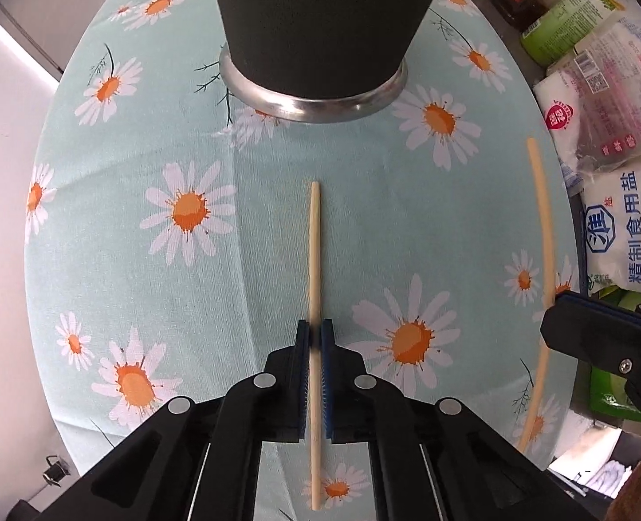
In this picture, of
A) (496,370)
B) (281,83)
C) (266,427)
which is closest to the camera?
(266,427)

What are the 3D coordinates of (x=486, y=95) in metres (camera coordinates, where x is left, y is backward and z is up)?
(-0.123, -0.148, 0.122)

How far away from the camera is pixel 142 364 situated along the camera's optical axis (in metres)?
0.119

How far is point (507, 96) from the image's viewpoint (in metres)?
0.150

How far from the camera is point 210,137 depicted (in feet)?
0.424

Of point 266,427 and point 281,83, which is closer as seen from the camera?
point 266,427

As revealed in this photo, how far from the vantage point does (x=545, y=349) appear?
0.466ft

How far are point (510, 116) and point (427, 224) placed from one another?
0.412ft

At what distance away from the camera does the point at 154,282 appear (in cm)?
12.3

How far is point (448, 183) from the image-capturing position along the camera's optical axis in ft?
0.459

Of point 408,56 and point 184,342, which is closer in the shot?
point 184,342

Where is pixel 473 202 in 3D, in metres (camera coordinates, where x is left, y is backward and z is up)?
(-0.090, -0.141, 0.034)

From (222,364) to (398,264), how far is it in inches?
3.98

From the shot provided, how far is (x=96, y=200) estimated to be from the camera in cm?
12.1

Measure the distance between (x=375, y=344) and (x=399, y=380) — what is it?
2.6 centimetres

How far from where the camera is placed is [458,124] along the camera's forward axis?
14.3 cm

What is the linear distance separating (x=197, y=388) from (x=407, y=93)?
8.19 inches

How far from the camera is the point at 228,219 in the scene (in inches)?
5.03

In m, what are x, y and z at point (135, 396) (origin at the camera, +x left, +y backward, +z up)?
(0.106, -0.117, -0.079)

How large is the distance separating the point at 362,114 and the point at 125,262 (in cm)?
15.4

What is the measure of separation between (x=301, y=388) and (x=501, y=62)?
28.1cm

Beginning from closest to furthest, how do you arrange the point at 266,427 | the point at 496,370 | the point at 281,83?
the point at 266,427 → the point at 281,83 → the point at 496,370
